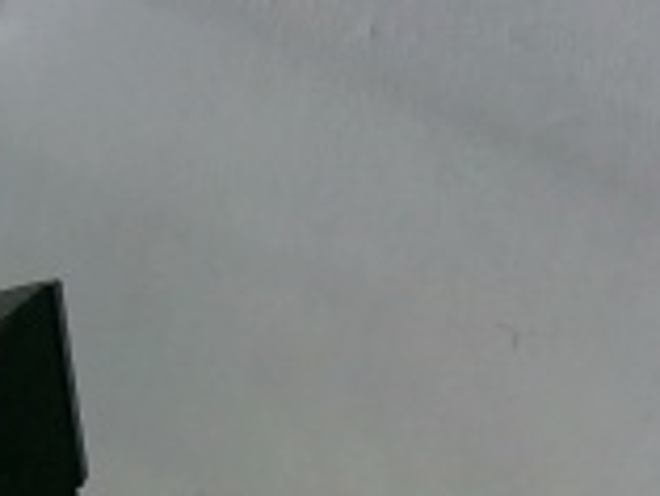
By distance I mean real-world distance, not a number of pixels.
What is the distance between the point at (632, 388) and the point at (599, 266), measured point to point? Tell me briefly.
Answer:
I get 1.6 in.
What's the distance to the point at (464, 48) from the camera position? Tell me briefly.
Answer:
That's 10.2 in.
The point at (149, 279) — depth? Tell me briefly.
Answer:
Around 10.7 in.
